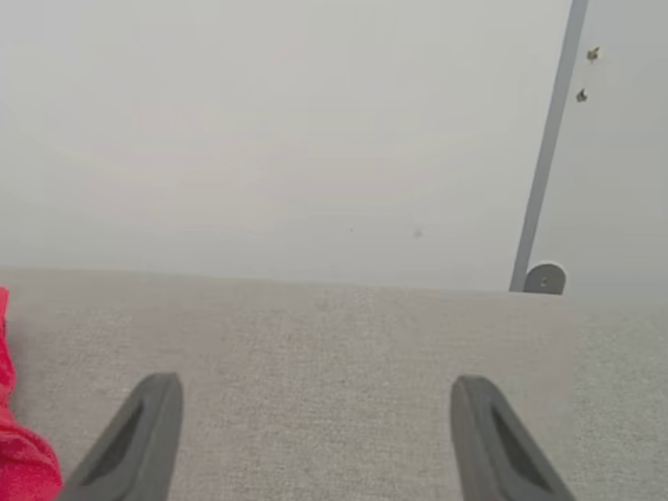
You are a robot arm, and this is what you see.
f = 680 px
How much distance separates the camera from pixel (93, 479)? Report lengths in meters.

Roughly 0.081 meters

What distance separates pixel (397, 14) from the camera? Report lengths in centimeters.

Roughly 58.6 centimeters

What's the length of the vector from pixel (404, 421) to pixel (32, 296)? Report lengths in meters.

Roughly 0.256 meters

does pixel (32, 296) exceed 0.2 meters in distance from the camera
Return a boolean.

True

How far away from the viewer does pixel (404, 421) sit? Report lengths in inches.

Roughly 13.2 inches

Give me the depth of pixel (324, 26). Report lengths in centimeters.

Roughly 59.0 centimeters

